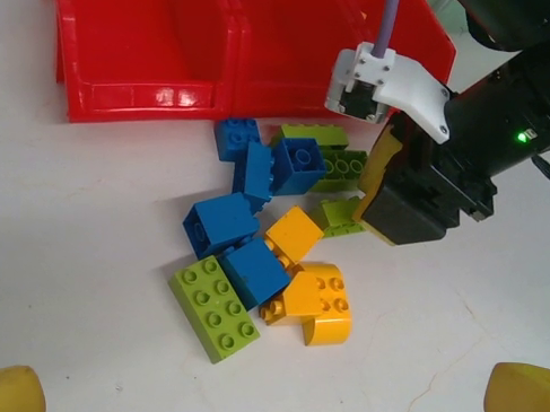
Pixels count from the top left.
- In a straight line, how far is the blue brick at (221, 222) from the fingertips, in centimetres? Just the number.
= 21.3
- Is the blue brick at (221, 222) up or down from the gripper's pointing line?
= down
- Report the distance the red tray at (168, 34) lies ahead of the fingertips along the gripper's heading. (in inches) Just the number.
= 13.8
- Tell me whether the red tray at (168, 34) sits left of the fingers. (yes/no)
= Yes
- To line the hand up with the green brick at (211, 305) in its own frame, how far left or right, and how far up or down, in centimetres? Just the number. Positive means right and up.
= [-3.1, -10.0]
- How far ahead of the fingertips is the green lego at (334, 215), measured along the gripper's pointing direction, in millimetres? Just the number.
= 258
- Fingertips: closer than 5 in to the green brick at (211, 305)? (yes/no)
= No
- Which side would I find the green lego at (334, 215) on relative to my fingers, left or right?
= right
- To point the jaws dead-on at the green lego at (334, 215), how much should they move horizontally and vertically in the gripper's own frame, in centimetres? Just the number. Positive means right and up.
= [6.0, -7.8]
